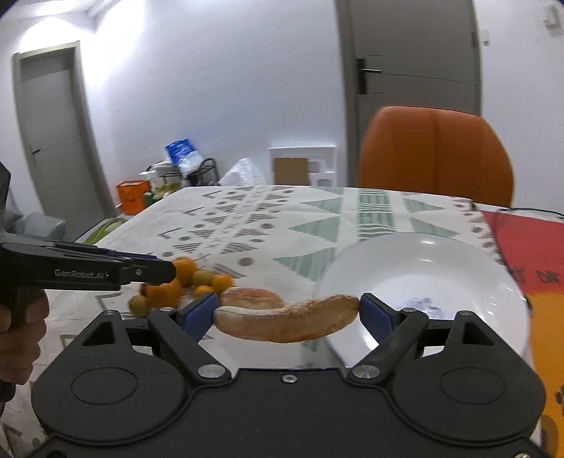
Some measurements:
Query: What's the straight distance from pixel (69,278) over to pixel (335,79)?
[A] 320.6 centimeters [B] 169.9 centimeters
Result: B
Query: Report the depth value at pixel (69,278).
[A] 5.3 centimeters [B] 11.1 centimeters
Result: B
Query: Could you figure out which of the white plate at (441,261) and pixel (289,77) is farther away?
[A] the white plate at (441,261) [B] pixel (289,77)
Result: B
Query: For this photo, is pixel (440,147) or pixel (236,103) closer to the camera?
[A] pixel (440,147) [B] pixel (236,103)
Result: A
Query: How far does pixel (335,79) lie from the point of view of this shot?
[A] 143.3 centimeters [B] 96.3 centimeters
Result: A
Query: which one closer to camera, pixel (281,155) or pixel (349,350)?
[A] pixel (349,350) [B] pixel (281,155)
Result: A
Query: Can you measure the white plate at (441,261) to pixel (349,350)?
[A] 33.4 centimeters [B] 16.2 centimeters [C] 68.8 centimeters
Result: B
